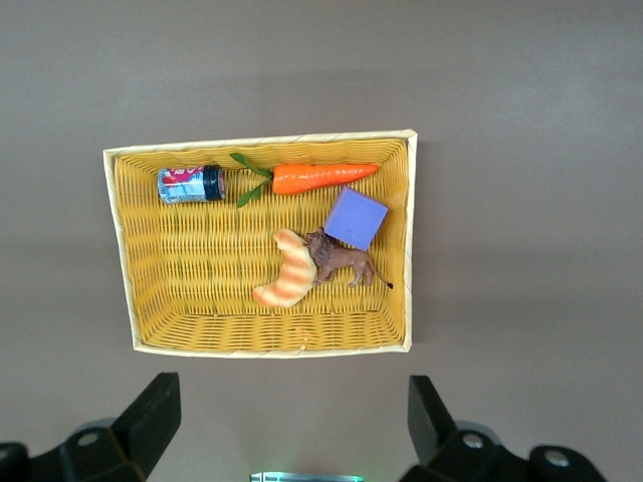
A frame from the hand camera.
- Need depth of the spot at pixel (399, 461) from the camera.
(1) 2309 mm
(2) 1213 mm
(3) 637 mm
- 3
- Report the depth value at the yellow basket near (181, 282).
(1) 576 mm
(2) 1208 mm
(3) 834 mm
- 1
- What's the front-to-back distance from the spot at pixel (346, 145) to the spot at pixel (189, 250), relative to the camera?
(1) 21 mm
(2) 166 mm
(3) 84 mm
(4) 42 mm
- 3
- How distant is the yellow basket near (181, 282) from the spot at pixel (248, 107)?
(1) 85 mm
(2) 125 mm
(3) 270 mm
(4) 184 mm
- 3
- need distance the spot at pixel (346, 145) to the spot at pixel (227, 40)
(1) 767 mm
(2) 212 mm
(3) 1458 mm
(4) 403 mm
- 2
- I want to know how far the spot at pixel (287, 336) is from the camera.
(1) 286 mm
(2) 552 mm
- 2
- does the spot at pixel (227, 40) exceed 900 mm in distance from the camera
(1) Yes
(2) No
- 2
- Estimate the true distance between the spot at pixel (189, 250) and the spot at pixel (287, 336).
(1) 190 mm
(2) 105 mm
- 1
